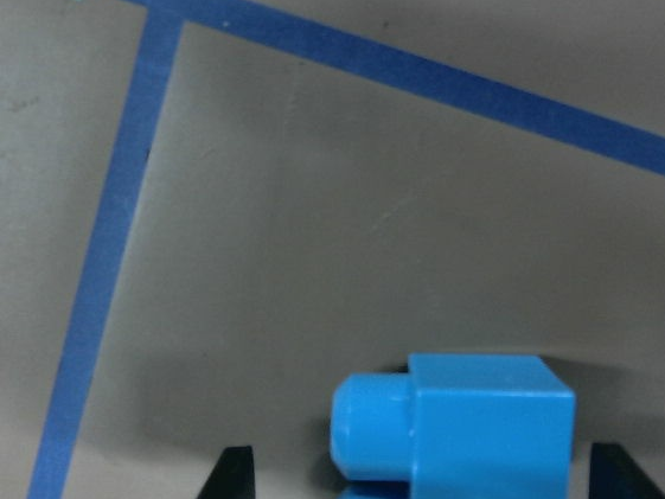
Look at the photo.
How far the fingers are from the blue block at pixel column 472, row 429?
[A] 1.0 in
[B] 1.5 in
B
